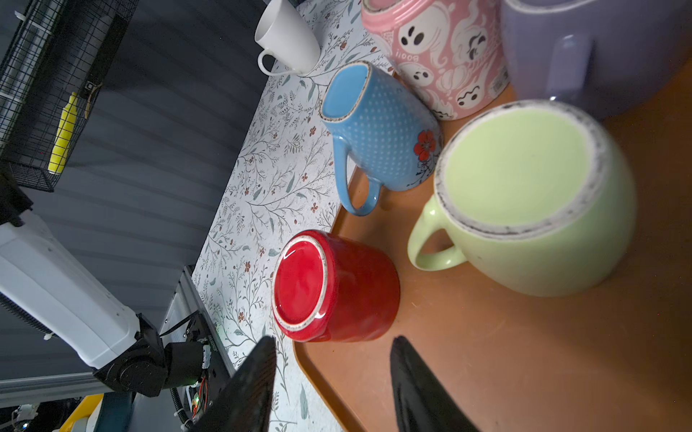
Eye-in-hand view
Looking at the purple mug at (594, 54) and the blue dotted mug at (383, 128), the one lying closer to the gripper's fingertips is the blue dotted mug.
Of the orange tray at (582, 362) and the red mug at (335, 284), the object with the larger distance to the gripper's fingertips is the orange tray.
Which way the orange tray at (582, 362) moves to reach the pink ghost-print mug at (438, 38), left or right in the image: left.
In image terms, the vertical direction the pink ghost-print mug at (438, 38) must move to reach the red mug at (335, 284) is down.
